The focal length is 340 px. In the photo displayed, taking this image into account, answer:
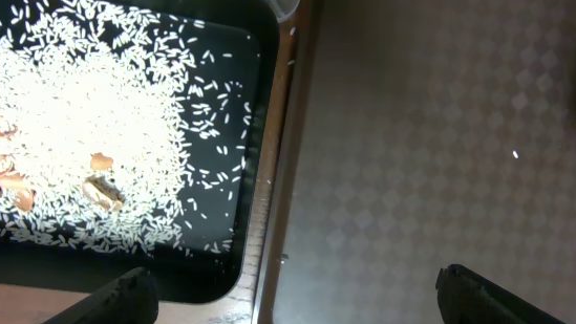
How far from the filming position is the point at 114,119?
0.756 ft

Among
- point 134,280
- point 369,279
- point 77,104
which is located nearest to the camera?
point 134,280

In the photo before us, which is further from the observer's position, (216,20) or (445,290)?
(216,20)

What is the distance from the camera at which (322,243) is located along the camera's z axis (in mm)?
249

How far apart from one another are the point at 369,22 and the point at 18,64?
9.33 inches

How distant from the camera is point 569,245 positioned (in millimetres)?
266

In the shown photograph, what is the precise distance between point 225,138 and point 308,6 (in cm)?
10.9

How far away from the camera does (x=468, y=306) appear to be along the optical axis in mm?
78

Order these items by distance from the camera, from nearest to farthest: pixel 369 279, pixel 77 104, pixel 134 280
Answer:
pixel 134 280
pixel 77 104
pixel 369 279

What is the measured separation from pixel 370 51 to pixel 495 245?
179mm

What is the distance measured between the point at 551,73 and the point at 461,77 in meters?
0.075

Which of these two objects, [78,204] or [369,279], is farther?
[369,279]

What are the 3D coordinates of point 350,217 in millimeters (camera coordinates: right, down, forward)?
(46, 41, 249)

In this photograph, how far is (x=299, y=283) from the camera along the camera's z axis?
9.80 inches

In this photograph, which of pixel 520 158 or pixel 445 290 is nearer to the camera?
pixel 445 290

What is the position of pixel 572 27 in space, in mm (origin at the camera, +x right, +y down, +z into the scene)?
(219, -103, 255)

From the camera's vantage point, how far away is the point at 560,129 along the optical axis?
0.259 metres

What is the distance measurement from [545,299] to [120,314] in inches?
12.55

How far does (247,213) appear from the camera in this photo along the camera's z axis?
23.4 centimetres

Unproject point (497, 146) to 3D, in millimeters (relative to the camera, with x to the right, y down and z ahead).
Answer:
(161, -12, 256)

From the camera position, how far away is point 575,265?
0.267m

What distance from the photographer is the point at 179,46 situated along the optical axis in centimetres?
23.1

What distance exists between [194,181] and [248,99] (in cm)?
6.8
